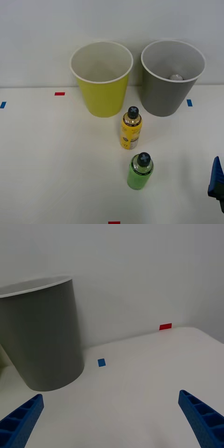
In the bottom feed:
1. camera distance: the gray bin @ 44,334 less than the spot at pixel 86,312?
Yes.
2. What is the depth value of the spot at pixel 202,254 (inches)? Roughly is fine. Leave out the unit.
22
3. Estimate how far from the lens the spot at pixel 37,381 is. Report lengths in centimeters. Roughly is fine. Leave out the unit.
41
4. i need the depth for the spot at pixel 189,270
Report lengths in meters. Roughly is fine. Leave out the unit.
0.56
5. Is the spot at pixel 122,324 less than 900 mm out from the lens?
Yes.
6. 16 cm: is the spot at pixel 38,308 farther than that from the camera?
Yes.
